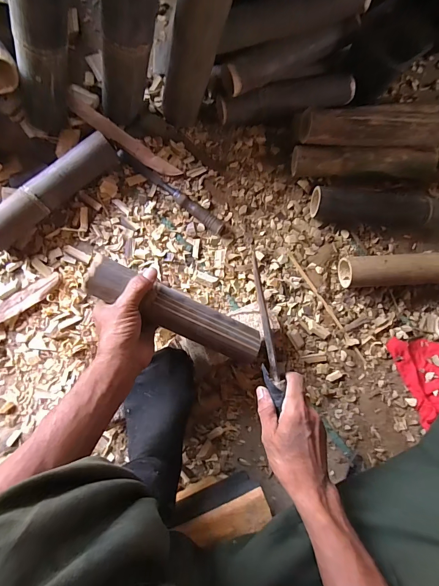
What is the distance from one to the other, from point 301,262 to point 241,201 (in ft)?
0.536

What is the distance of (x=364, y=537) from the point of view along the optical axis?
40.0cm

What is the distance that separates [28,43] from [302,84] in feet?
1.492

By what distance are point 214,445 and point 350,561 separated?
26.4 centimetres

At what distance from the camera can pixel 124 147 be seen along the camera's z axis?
600 millimetres

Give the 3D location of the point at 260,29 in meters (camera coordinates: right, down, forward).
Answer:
(0.068, -0.436, 0.532)

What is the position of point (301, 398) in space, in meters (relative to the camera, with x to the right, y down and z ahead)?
(0.106, 0.136, 0.416)

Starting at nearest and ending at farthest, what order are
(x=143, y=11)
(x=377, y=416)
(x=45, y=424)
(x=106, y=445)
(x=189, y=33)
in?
(x=45, y=424), (x=143, y=11), (x=189, y=33), (x=106, y=445), (x=377, y=416)

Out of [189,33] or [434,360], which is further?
[434,360]

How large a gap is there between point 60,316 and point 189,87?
17.62 inches

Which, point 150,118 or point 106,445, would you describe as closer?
point 106,445

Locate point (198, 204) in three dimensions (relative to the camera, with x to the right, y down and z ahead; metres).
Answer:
(-0.039, -0.167, 0.604)

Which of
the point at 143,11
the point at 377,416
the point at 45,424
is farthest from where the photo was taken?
the point at 377,416

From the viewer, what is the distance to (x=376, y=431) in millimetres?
581

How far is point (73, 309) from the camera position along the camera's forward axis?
56.0 cm

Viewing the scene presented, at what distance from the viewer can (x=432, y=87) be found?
0.686 metres

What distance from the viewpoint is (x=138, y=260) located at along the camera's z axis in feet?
1.911

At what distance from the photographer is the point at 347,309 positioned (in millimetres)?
604

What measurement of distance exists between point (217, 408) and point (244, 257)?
279 millimetres

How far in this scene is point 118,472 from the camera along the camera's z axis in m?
0.255

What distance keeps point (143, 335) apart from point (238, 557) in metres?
0.275

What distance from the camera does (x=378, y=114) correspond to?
0.572 m

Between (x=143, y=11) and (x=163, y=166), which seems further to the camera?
(x=163, y=166)
